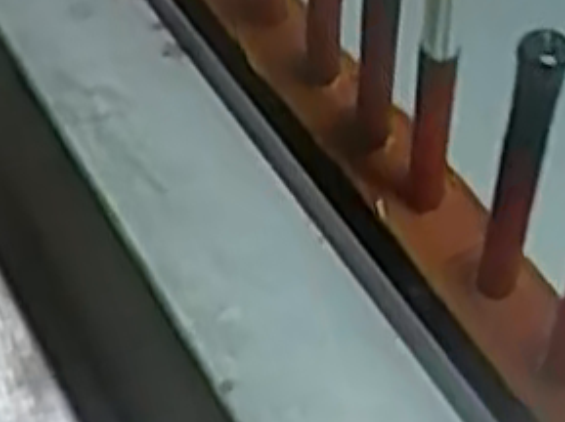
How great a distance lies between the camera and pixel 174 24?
765 mm

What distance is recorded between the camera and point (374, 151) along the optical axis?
65.7cm

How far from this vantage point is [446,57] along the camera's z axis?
0.571 m

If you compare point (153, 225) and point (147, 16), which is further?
point (147, 16)

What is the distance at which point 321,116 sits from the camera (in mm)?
685

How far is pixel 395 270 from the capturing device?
0.659 metres

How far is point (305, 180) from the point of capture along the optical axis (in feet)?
2.199

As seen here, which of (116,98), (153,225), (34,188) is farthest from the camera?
(34,188)

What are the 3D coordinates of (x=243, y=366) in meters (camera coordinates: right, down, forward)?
(-0.017, 0.070, 0.590)

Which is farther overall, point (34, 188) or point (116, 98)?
point (34, 188)

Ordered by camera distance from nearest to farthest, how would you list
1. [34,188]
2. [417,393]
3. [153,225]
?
1. [417,393]
2. [153,225]
3. [34,188]

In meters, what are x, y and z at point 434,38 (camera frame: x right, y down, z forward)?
(0.064, -0.072, 0.567)

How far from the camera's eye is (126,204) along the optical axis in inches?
26.41

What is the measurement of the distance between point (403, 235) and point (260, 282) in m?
0.070

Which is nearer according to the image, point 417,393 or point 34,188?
point 417,393

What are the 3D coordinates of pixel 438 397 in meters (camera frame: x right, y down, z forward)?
(0.067, 0.081, 0.576)

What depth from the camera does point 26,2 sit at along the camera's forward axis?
2.572ft

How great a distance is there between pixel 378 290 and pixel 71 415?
25.1cm

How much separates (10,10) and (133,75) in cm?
9.7

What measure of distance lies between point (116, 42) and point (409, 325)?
26.2 centimetres

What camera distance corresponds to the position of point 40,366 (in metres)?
0.810

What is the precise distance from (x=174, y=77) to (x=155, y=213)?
4.22 inches

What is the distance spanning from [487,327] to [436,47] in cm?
12.8
